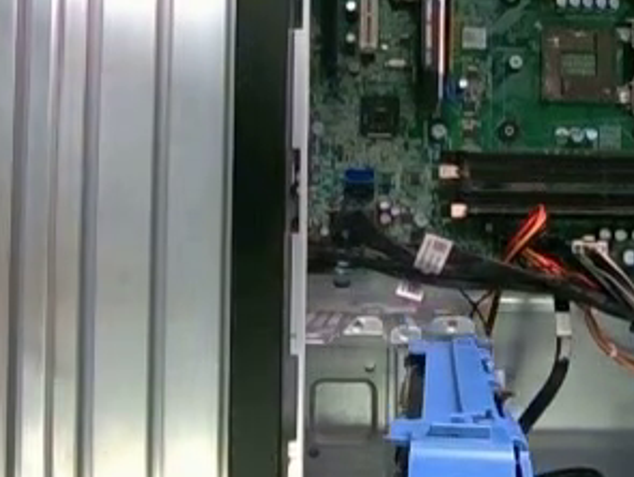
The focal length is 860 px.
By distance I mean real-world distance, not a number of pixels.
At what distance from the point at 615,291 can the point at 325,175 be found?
0.165 meters

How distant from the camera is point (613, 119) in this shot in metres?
0.458

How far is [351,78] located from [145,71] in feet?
0.388

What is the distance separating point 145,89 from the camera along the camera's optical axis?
492 millimetres

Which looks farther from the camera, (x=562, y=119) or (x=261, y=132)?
(x=562, y=119)

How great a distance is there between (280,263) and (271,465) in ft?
0.239

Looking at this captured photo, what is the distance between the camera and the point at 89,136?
0.494 meters

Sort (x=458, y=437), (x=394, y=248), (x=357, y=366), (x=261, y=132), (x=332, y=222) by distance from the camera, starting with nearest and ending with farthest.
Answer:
(x=458, y=437)
(x=261, y=132)
(x=394, y=248)
(x=332, y=222)
(x=357, y=366)

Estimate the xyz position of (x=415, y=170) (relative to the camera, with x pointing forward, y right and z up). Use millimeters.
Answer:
(465, 55, 37)

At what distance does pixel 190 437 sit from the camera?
48.8 centimetres

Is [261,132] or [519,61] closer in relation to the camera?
[261,132]

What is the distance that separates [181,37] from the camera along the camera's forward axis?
0.489 meters

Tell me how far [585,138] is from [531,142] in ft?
0.097

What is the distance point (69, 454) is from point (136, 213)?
0.457 feet

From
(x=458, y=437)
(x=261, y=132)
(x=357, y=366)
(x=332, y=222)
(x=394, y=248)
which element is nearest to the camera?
(x=458, y=437)

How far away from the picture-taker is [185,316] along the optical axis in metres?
0.488

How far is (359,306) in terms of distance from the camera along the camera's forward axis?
47.6 cm

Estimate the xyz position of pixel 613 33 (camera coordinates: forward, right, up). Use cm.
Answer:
(45.6, 16.4, 11.4)

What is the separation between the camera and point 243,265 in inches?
12.32

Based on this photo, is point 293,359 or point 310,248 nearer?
point 293,359

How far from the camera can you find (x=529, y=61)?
461 millimetres

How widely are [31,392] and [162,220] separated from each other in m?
0.120

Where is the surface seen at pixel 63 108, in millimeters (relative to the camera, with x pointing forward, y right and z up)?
(495, -142, 74)
